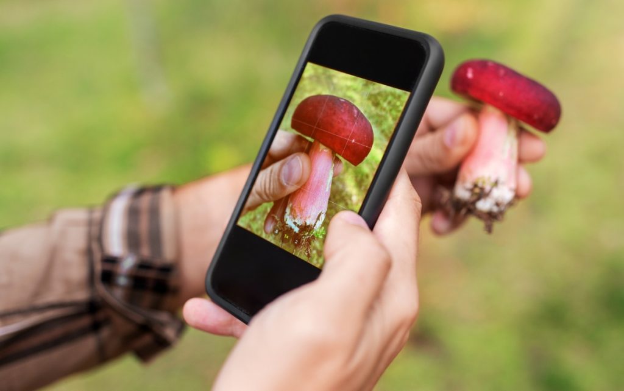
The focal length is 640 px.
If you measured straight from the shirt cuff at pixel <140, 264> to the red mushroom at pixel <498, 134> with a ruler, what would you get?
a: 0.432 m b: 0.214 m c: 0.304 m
b
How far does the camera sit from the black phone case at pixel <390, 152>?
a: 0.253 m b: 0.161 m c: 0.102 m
a
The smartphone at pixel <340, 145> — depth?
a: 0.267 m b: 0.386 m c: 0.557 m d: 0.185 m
a
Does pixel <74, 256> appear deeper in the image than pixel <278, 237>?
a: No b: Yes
b
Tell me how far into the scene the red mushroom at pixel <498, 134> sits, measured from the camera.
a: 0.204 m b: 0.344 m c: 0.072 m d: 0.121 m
b
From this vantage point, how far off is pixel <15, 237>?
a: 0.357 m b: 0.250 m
a
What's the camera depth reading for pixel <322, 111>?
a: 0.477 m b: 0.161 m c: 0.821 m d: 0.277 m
d
